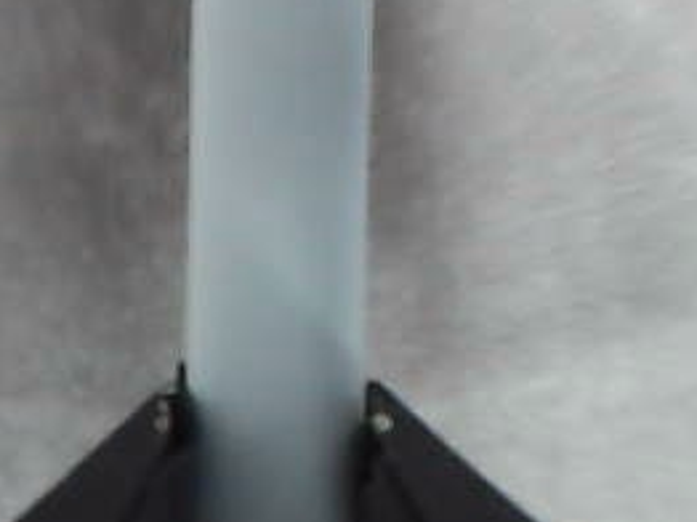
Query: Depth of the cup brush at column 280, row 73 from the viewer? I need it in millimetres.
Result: It's 114 millimetres away.
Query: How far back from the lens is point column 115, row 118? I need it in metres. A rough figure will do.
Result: 0.24 metres, roughly.
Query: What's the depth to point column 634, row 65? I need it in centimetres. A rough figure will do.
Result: 26 centimetres, roughly.
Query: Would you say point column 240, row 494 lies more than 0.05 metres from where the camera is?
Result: Yes
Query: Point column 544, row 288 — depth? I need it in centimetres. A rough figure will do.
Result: Approximately 25 centimetres.
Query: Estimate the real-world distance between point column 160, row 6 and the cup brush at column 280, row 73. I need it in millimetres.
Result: It's about 140 millimetres.
